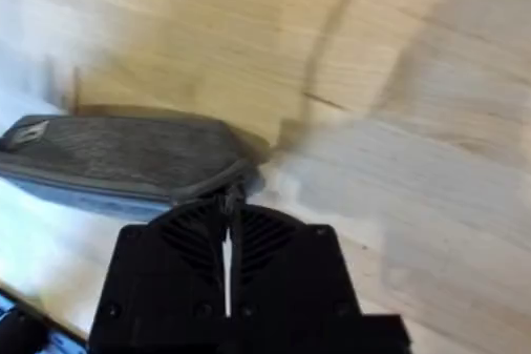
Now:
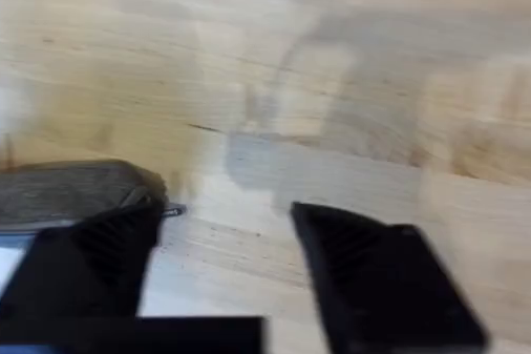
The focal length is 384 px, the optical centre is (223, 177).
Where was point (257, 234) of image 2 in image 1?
[362, 246]
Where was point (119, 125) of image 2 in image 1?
[211, 78]
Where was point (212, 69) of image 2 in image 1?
[355, 22]
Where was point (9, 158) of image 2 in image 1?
[77, 95]
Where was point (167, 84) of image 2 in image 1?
[285, 34]
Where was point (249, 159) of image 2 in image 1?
[377, 152]
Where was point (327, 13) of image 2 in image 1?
out of view
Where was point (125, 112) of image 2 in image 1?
[222, 63]
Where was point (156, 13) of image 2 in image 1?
out of view
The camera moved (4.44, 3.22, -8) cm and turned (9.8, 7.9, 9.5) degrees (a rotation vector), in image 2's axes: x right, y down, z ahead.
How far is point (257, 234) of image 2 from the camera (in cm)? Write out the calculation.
Match in image 1: (362, 246)
Lens distortion: small
Without the rotation = (362, 246) rotated by (-9.8, -7.9, -9.5) degrees = (324, 292)
Shift in x = 324 - 257 = 67 px
Pixels from centre = 324 - 223 = 101 px
Depth = (focal length · move right - pixels from centre · move ahead) / shift = (384 · 4.44 - 101 · (-8)) / 67 = (1704.96 - (-808)) / 67 = 2512.96 / 67 = 37.5 cm
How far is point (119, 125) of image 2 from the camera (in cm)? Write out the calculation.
Match in image 1: (211, 78)
Lens distortion: small
Without the rotation = (211, 78) rotated by (-9.8, -7.9, -9.5) degrees = (148, 152)
Shift in x = 148 - 119 = 29 px
Pixels from centre = 148 - 223 = -75 px
Depth = (focal length · move right - pixels from centre · move ahead) / shift = (384 · 4.44 - (-75) · (-8)) / 29 = (1704.96 - 600) / 29 = 1104.96 / 29 = 38.1 cm
